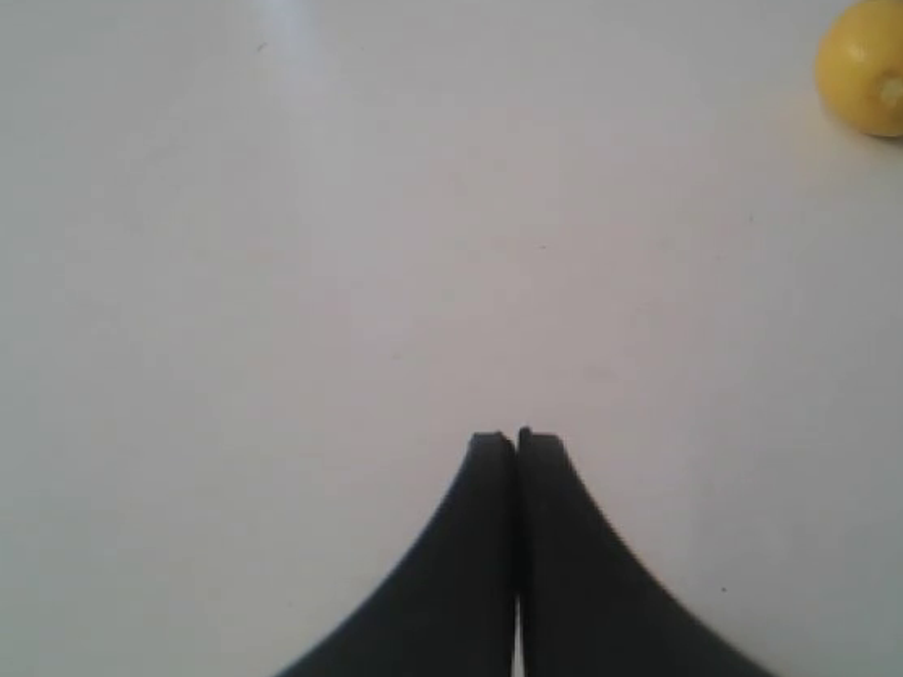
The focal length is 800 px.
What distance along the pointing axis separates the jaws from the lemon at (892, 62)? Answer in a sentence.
The gripper's remaining advance to be level with the lemon at (892, 62) is 24 centimeters.
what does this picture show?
a mostly bare, pale surface with a round yellow fruit that looks like a lemon partly in view at the top right, and dark gripper fingers at the bottom.
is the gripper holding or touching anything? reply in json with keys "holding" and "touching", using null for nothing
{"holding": null, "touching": null}
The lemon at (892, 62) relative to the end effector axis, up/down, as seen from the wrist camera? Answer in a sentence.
In the eye-in-hand camera, the up/down gap between the gripper's aim and the lemon at (892, 62) is 4 centimeters up.
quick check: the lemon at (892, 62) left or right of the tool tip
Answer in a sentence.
The lateral correction needed for the lemon at (892, 62) is to the right.
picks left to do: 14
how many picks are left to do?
there are 14 picks left to do.
